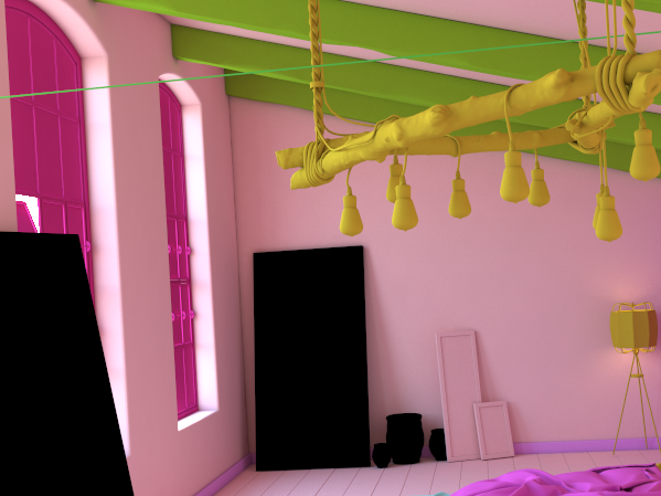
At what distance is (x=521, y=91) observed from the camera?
10.9 ft

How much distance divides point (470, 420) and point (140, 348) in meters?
3.84

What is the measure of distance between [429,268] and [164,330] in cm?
321

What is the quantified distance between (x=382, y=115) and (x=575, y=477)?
458 centimetres

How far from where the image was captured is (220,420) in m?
9.22

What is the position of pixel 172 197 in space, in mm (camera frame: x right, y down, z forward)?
(-1426, -457, 8962)

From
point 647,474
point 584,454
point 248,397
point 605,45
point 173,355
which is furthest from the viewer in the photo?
point 248,397

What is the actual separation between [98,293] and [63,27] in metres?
1.83

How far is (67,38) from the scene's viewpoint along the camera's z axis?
6840 mm

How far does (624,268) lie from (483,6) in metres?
4.64

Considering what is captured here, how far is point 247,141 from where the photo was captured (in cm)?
1030

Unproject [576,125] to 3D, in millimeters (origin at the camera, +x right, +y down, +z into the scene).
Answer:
(926, -461, 3660)

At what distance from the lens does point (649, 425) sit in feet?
31.5

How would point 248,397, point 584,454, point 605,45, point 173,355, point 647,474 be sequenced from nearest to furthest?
point 605,45 → point 647,474 → point 173,355 → point 584,454 → point 248,397

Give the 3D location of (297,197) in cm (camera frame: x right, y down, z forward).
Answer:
(-34, -52, 1021)

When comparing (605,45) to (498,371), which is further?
(498,371)

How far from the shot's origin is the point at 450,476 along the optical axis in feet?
29.1

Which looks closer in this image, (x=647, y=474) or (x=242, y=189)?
(x=647, y=474)

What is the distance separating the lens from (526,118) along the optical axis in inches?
316

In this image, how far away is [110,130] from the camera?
275 inches

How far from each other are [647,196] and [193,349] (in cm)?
470

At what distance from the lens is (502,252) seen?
9862 millimetres

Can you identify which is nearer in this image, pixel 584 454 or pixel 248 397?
pixel 584 454
